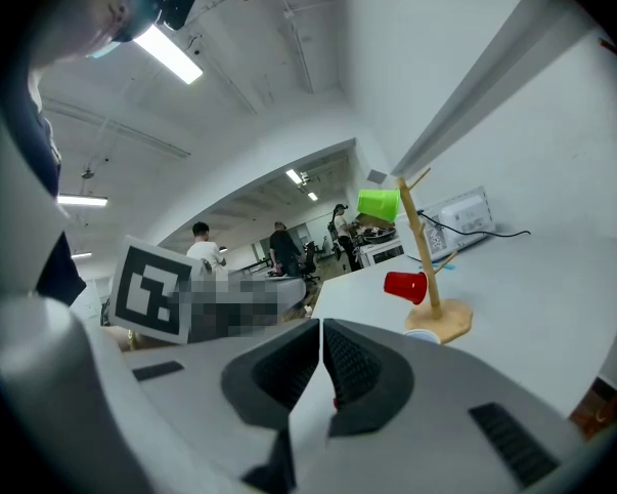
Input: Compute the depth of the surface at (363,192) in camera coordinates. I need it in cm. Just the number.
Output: 28
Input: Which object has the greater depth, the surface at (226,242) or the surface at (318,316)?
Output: surface at (226,242)
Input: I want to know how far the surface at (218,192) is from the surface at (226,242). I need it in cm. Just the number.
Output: 406
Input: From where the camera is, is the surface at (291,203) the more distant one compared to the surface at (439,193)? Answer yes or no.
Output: yes
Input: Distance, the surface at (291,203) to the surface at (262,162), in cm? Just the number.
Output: 364
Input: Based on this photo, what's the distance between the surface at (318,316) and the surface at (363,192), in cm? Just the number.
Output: 48
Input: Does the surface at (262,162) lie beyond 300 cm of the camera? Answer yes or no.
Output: no
